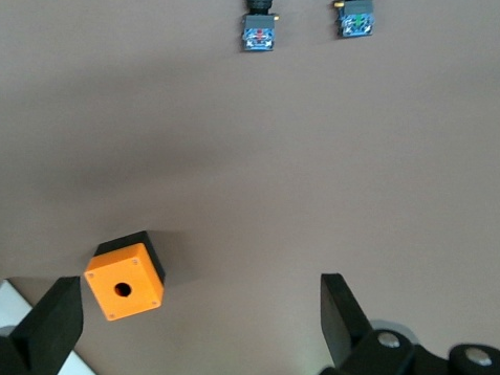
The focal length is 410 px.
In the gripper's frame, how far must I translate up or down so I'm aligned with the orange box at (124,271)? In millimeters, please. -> Down by 144 millimetres.
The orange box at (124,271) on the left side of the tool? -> Yes.
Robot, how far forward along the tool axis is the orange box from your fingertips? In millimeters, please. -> 314 millimetres.
